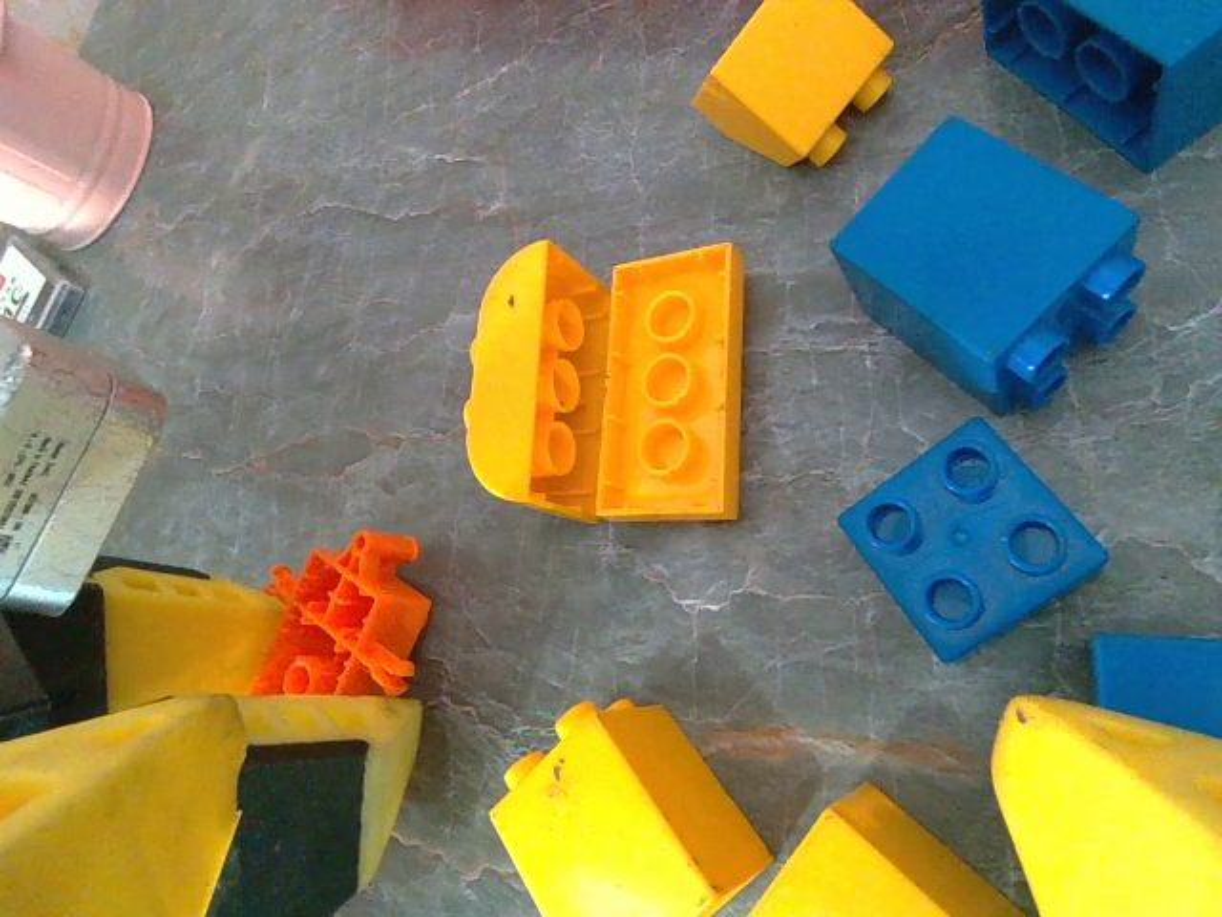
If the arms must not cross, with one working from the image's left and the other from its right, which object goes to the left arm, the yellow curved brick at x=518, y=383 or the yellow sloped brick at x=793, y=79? the yellow curved brick
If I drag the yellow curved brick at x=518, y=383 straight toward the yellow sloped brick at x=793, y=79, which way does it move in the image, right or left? right
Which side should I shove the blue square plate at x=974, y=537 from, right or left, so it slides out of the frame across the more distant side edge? right
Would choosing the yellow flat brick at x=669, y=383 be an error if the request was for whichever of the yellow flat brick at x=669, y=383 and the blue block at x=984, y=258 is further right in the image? yes
